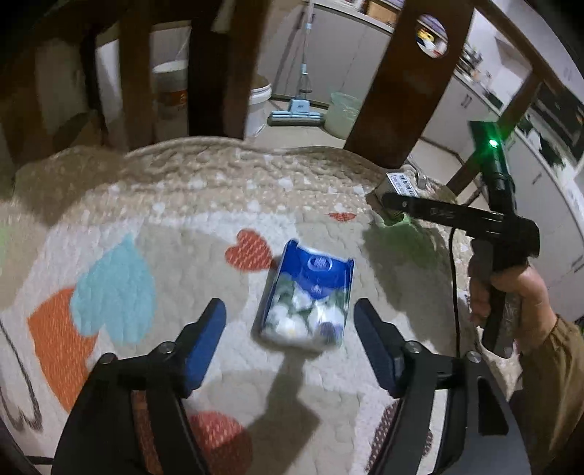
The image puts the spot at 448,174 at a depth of 142.7 centimetres.
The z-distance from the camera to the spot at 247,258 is 18.2 centimetres.
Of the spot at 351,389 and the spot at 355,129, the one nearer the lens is the spot at 351,389.
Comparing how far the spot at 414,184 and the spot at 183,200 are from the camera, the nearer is the spot at 183,200.
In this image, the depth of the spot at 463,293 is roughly 21.9 centimetres.
